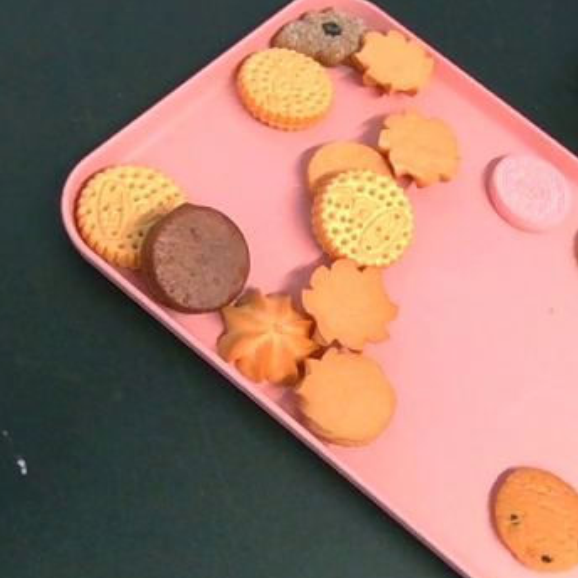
If the dark brown cookie near [194, 247] were pushed straight away from the orange cookie near [346, 303], which way would it move from the camera's view, right or left?
1: right 2: left
2
From the camera's view, does putting your hand on the right side of the dark brown cookie near [194, 247] and pushing move the dark brown cookie near [194, 247] toward the orange cookie near [346, 303]?
1: yes 2: no
2
If the photo were flipped horizontally, which side would the pink tray near [511, 348] be on, right or left?
1: right 2: left
2
Should the robot plan a wider path for the dark brown cookie near [194, 247] than for the pink tray near [511, 348]?
1: yes 2: no
2
To get the pink tray near [511, 348] centred in the shot as soon as possible, should the camera turn right or left?
1: right 2: left
1
